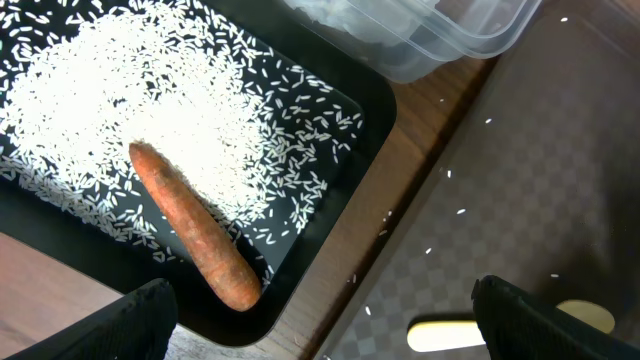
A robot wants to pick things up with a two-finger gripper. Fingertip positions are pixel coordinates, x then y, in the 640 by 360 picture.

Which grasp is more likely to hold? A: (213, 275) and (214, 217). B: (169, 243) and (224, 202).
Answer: B

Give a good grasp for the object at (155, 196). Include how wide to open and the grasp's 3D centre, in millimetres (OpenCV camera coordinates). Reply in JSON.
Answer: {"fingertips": [[167, 241], [223, 200]], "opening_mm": 45, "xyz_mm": [-84, 27, 216]}

